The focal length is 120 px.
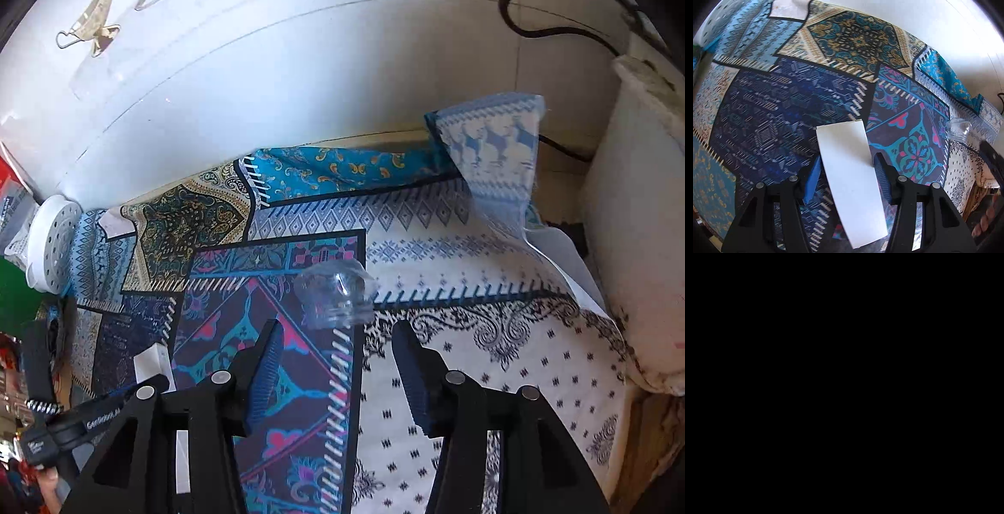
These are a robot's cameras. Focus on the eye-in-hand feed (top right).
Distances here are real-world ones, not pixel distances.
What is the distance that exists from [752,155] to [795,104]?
8.1cm

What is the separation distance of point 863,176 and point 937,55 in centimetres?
26.6

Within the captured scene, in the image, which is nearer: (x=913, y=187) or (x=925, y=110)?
(x=913, y=187)

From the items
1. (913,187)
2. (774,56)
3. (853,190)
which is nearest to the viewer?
(913,187)

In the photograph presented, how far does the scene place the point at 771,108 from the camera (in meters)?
0.119

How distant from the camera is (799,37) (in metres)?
0.151

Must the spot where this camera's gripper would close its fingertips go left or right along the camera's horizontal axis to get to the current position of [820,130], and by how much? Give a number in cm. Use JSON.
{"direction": "left", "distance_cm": 2.7}

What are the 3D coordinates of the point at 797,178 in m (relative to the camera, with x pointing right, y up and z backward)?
(-0.037, -0.038, -0.074)

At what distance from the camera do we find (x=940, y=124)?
0.182m

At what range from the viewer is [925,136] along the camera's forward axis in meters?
0.163

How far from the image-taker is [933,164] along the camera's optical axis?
6.17 inches

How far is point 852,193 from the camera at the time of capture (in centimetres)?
10.3

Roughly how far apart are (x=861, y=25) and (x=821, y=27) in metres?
0.073

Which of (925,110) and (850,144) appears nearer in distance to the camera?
(850,144)

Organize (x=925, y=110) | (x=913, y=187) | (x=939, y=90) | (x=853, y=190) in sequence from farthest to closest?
(x=939, y=90)
(x=925, y=110)
(x=853, y=190)
(x=913, y=187)

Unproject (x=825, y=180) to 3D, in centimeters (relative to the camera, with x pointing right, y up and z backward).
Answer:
(-2.5, -5.8, -11.7)

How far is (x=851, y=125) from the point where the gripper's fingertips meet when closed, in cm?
3.7

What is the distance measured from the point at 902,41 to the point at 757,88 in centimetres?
25.0

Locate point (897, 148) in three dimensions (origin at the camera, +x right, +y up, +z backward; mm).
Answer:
(63, -30, -146)

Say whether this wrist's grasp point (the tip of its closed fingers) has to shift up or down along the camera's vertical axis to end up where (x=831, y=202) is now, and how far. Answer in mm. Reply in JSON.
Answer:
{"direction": "down", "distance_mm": 50}

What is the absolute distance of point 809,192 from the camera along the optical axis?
0.071 m

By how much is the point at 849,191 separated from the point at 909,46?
0.834 ft

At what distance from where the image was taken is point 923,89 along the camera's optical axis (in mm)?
188

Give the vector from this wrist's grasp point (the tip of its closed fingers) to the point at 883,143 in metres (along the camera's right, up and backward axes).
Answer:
(0.043, 0.014, -0.012)

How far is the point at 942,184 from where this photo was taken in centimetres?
15.5

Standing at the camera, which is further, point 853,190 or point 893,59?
point 893,59

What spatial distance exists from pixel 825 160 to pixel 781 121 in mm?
67
